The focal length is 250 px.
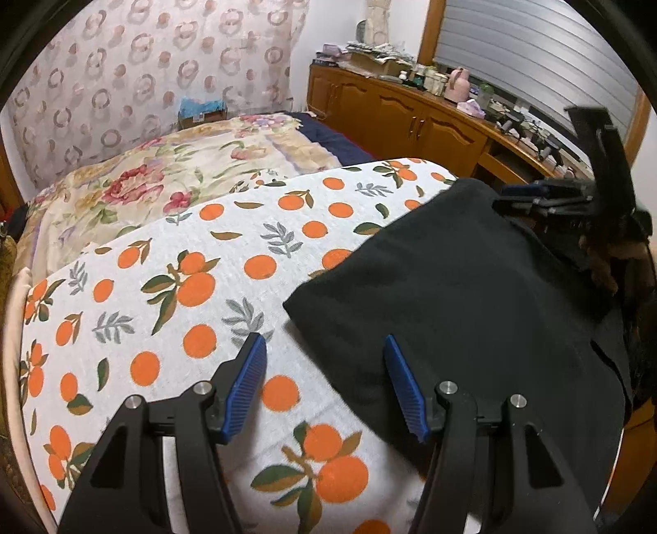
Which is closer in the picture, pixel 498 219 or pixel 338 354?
pixel 338 354

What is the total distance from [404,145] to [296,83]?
3.616 ft

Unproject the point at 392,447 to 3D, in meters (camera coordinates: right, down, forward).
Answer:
(0.034, 0.089, 0.105)

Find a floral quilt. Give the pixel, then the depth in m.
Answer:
(164, 180), 0.675 m

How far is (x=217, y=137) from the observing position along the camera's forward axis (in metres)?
0.884

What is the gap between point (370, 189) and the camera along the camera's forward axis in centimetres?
24.0

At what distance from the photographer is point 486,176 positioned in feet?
3.321

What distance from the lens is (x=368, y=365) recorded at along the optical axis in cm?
12.0

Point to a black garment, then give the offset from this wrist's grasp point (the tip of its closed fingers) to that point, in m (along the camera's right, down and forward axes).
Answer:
(464,296), offset (0.091, -0.020, 0.018)

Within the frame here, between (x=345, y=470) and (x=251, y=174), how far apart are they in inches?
30.84

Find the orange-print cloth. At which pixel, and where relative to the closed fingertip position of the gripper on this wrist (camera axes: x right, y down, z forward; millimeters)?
[173,288], offset (-102, -25, 16)

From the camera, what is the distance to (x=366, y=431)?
111 mm

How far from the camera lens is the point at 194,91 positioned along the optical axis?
122.0cm

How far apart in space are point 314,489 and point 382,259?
13.6 centimetres

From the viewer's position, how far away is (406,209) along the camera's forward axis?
0.751 ft

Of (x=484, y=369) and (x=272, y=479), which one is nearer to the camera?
(x=272, y=479)

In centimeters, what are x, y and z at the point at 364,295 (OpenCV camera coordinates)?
(2.2, 1.2, 14.1)

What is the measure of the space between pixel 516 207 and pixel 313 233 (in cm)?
18.4

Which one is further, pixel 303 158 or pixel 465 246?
pixel 303 158

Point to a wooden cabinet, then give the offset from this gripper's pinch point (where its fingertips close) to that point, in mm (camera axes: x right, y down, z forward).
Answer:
(411, 118), offset (457, -866, 994)

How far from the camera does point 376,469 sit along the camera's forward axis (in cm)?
9.8

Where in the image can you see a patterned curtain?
(156, 69)
